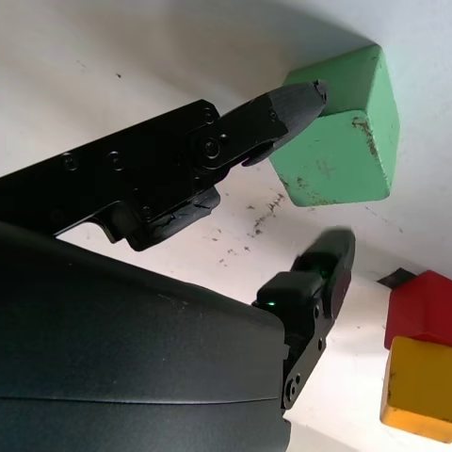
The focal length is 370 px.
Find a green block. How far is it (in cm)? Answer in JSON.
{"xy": [340, 141], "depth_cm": 14.1}
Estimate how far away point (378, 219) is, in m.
0.239
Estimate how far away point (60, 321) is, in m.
0.054
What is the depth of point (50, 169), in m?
0.073
